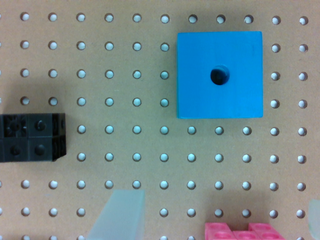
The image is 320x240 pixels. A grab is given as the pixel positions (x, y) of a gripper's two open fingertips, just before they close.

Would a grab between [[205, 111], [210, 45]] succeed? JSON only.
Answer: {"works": false, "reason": "too_narrow"}

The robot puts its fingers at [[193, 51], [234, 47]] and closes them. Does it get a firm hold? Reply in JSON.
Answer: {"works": false, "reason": "too_narrow"}

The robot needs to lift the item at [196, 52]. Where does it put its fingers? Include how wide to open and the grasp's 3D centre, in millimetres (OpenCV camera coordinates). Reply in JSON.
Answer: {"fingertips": [[164, 78], [265, 77]], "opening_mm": 90, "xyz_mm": [48, -37, 275]}

